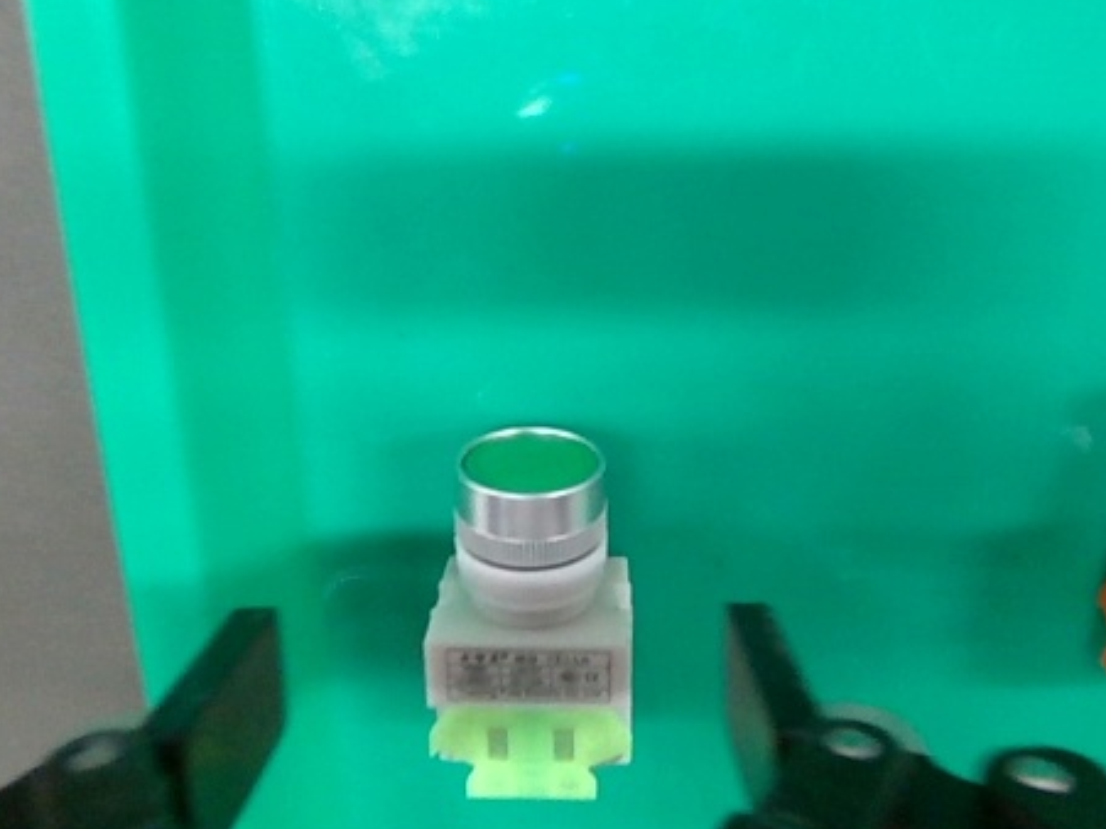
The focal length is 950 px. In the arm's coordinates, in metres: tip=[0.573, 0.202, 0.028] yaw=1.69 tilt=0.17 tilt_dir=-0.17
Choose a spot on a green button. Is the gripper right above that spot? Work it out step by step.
Green button: pixel (528, 638)
Going straight down, the gripper lands at: (506, 673)
Gap right in the picture ≈ 0.004 m
Gap up in the picture ≈ 0.007 m
Picture right, in the arm's axes = (cos(yaw), sin(yaw)) = (cos(1.69), sin(1.69)) = (-0.119, 0.993)
Picture up, in the arm's axes = (-sin(yaw), cos(yaw)) = (-0.993, -0.119)
Move = gap right · picture right + gap up · picture up = 0.004 · (-0.119, 0.993) + 0.007 · (-0.993, -0.119) = (-0.007, 0.003) m
Target = tip + move = (0.573, 0.202) + (-0.007, 0.003) = (0.566, 0.205) m
Length of the move = √((-0.007)² + 0.003²) = 0.008 m
Lined up (within 0.02 m)? 0.008 < 0.02, so yes
